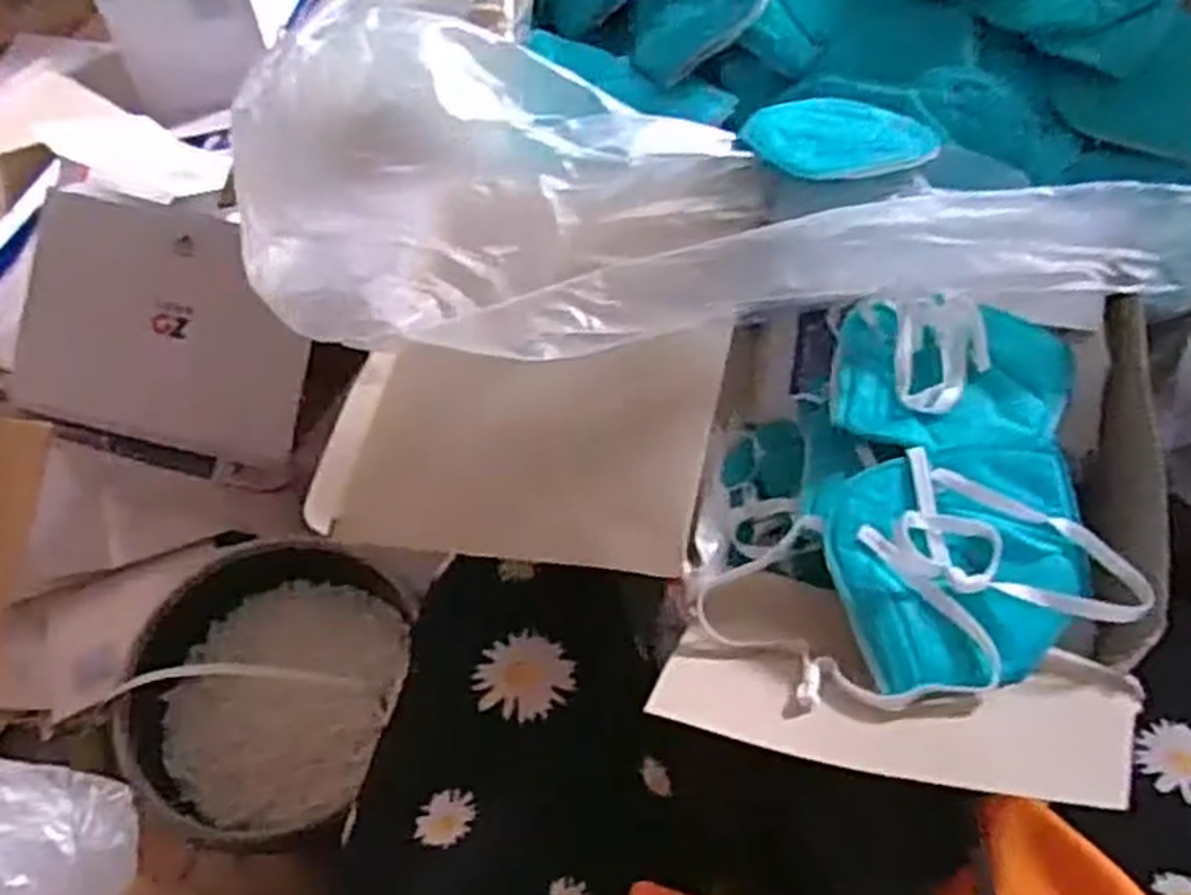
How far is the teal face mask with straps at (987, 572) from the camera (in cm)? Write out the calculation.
Edges: (874, 686), (1135, 567)
True size ≈ 12.5 cm
Apparent size = √((1135 - 874)² + (686 - 567)²) = 287 px
Focal length ≈ 1020 px
Depth = focal length · true size / apparent size = 1020 · 12.5 / 287 = 44.4 cm
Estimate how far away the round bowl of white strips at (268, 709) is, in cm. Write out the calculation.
Edges: (321, 543), (210, 848)
True size ≈ 26.3 cm
Apparent size = √((321 - 210)² + (848 - 543)²) = 325 px
Depth = focal length · true size / apparent size = 1020 · 26.3 / 325 = 82.5 cm
